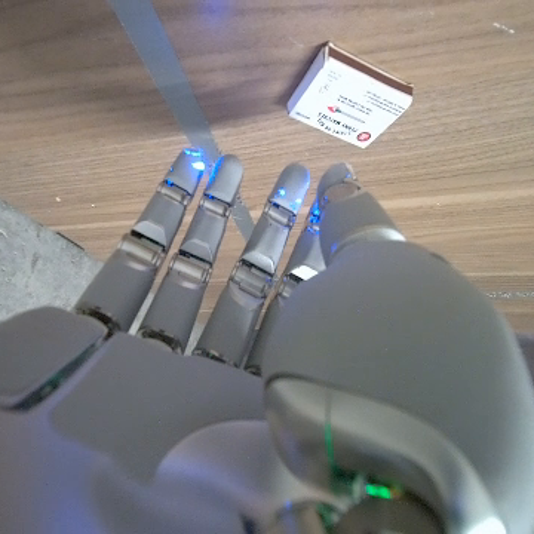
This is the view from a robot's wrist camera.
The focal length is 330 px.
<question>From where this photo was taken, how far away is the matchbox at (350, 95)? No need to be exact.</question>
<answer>approx. 17 centimetres</answer>
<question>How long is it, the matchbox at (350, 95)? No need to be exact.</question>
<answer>approx. 6 centimetres</answer>
